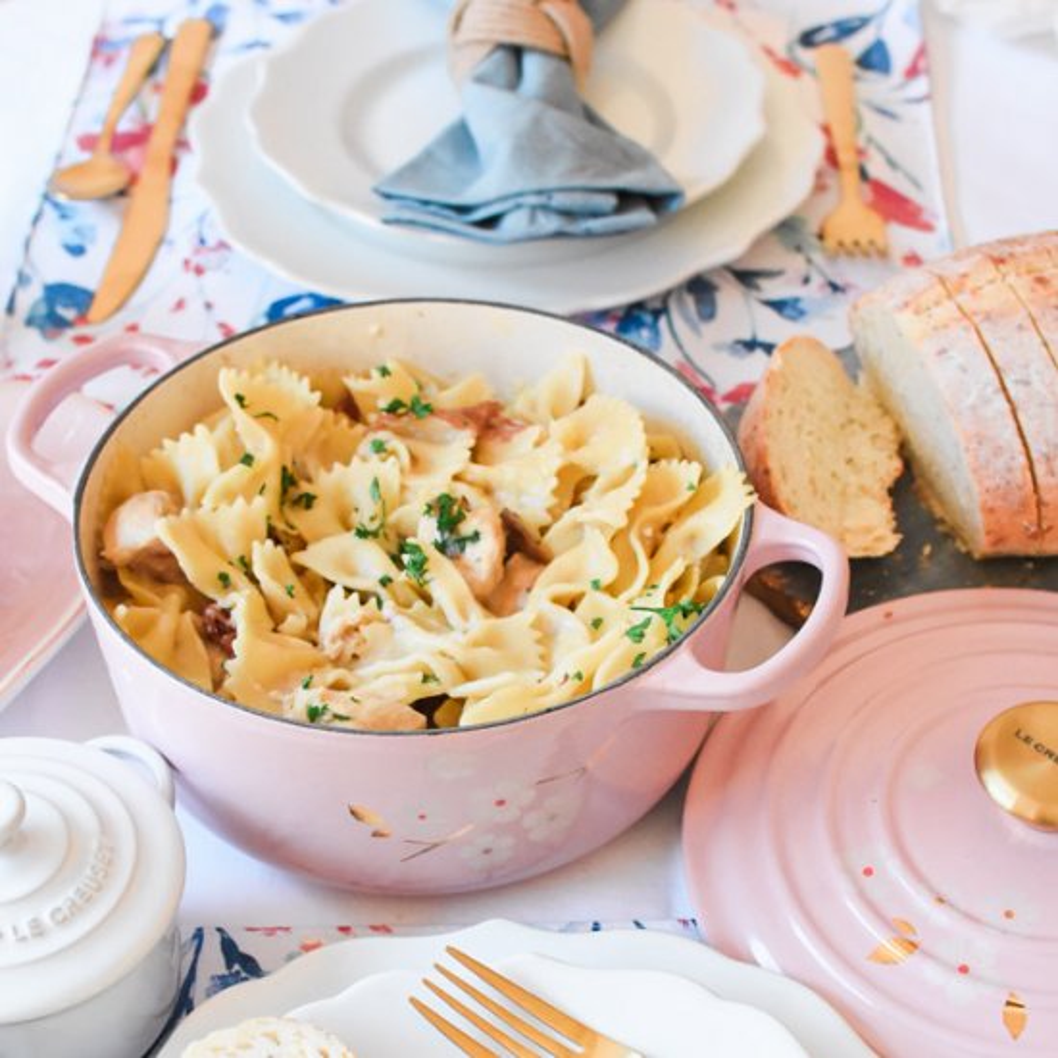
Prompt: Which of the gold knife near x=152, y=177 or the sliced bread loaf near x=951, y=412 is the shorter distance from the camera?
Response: the sliced bread loaf

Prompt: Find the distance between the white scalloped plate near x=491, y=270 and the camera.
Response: 97.2 cm

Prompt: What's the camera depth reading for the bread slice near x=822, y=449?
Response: 88.3 cm

